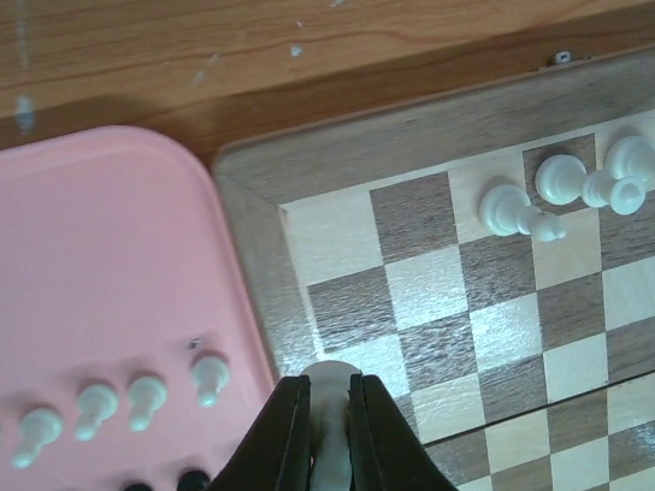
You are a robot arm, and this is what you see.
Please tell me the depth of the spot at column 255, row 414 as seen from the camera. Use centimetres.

about 21.5 cm

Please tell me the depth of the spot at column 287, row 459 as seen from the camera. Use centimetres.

about 6.2 cm

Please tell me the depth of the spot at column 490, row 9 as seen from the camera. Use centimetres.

about 18.3 cm

